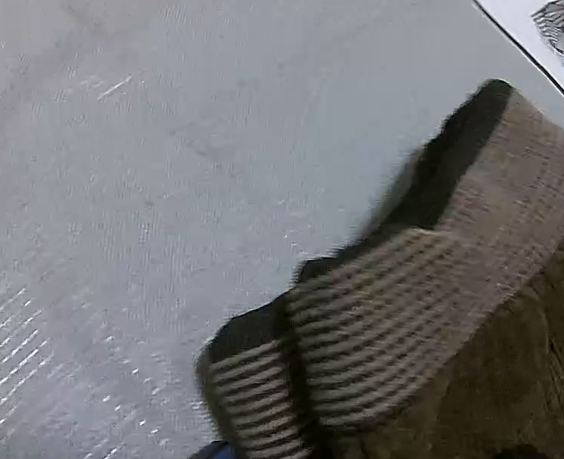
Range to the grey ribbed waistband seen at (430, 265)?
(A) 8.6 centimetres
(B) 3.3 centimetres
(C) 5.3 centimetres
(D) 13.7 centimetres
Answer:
D
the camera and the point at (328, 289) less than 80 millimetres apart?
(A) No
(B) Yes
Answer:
A
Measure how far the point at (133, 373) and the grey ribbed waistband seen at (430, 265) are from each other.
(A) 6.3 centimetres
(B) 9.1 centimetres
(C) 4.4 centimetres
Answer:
B
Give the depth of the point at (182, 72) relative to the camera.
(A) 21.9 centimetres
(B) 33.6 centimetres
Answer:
A
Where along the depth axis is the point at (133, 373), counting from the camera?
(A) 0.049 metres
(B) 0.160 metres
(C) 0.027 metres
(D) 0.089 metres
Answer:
B
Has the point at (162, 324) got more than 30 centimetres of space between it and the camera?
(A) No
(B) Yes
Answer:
A
